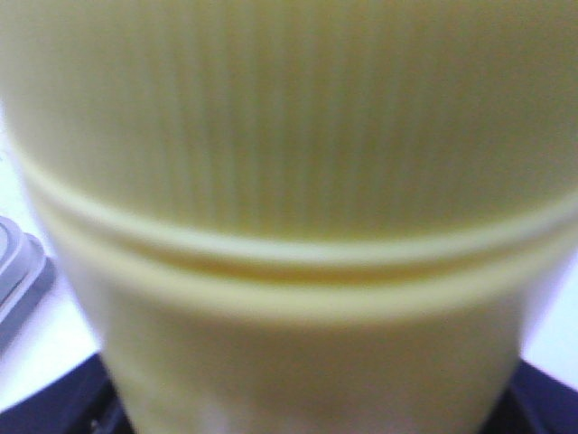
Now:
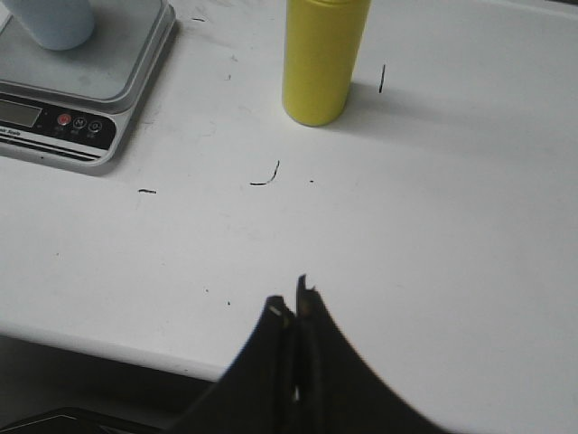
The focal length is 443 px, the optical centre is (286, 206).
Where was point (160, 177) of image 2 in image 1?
out of view
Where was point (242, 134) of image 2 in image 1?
out of view
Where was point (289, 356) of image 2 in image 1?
on the gripper
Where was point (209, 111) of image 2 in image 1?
out of view
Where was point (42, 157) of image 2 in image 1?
out of view
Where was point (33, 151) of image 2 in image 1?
out of view
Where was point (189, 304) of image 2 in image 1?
out of view
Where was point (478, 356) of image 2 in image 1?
out of view
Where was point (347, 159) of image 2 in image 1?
out of view
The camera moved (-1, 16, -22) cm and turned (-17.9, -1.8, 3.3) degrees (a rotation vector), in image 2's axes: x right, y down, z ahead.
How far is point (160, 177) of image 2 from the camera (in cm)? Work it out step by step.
In image 1: out of view, so can't triangulate
Depth by eye ≈ 40.3 cm
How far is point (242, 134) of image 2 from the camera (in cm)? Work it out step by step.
In image 1: out of view, so can't triangulate
Depth by eye ≈ 42.8 cm
